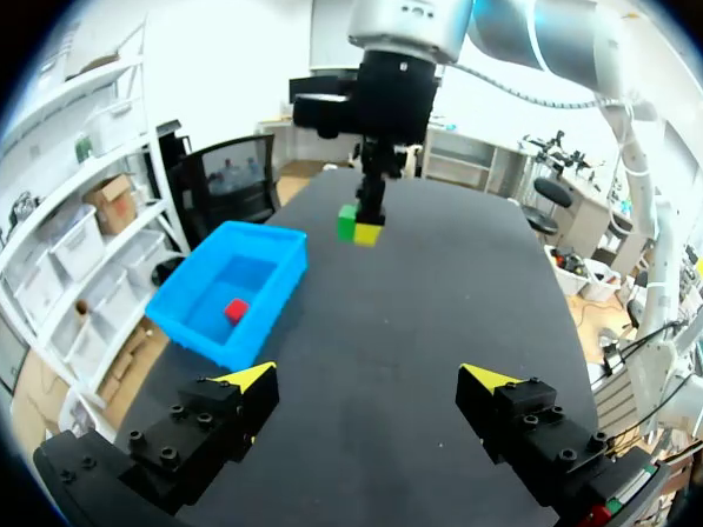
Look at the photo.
- How far off is the spot at pixel (484,325) from the spot at pixel (278,471)? I need it in cm.
- 34.7 cm
- Depth of the spot at pixel (451,267) from the viewer? I need it in cm.
- 44.4 cm
- How much distance separates the camera from the spot at pixel (276,408)? I need it in cm.
- 23.8 cm
- distance camera the spot at pixel (249,189)
I need it in cm.
- 113.6 cm
- Checking: how far is the spot at pixel (484,325) from my camera right now? I need it in cm.
- 33.9 cm
